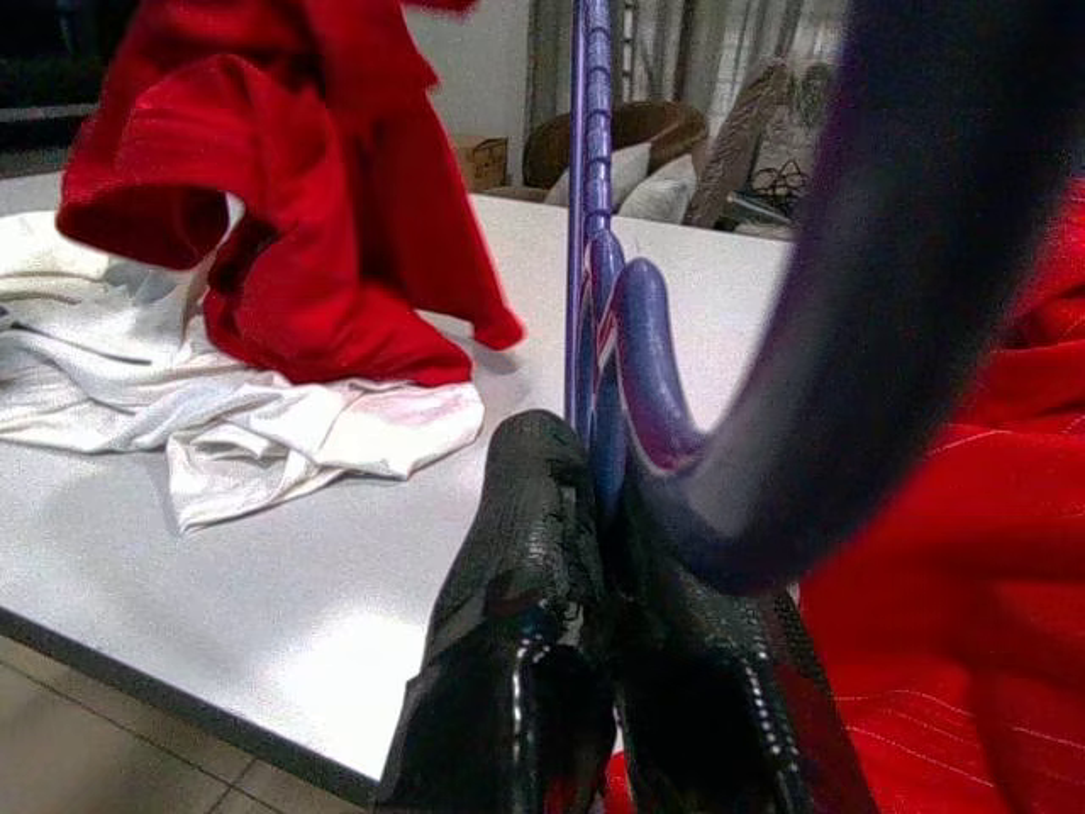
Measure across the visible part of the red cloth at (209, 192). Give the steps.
Actual span ≈ 17.7 cm
Edges: (63, 192), (465, 192)
Span in pixels = 465 − 63 = 402 px
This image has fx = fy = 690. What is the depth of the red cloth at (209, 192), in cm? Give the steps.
Distance from the camera = focal length × actual span ÷ span in pixels = 690 × 17.7 ÷ 402 = 30.4 cm
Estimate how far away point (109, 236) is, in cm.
31.0
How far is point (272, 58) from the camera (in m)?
0.293
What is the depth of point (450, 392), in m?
0.343
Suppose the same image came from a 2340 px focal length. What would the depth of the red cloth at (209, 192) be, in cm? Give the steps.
Distance from the camera = focal length × actual span ÷ span in pixels = 2340 × 17.7 ÷ 402 = 103.0 cm
